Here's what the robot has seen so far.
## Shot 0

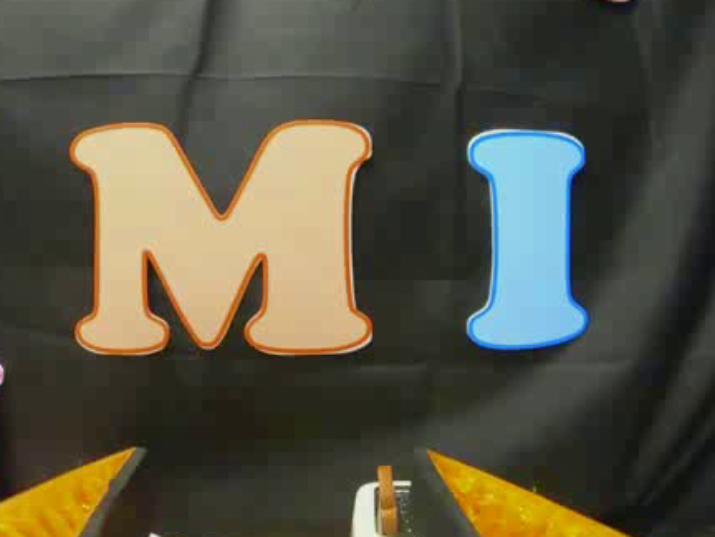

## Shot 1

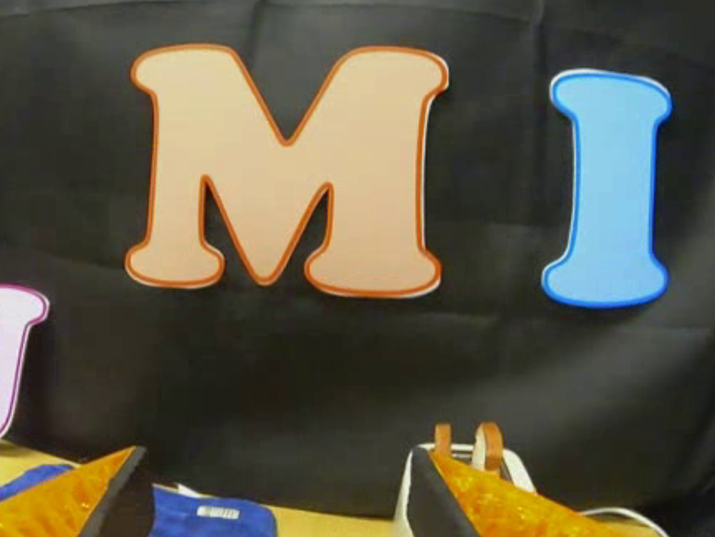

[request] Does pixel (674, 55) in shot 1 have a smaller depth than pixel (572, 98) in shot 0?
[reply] Yes.
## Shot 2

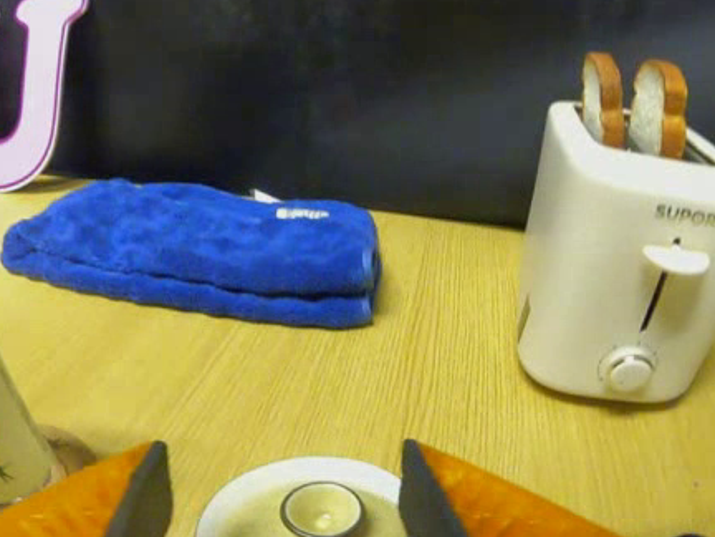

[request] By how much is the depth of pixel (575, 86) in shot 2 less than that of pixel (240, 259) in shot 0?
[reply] 7.1 inches.
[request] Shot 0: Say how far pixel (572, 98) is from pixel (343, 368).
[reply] 20.3 inches.
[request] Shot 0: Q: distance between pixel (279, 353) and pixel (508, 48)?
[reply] 22.1 inches.
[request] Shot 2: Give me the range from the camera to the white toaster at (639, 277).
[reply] 10.1 inches.
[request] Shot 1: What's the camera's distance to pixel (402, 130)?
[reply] 23.1 inches.
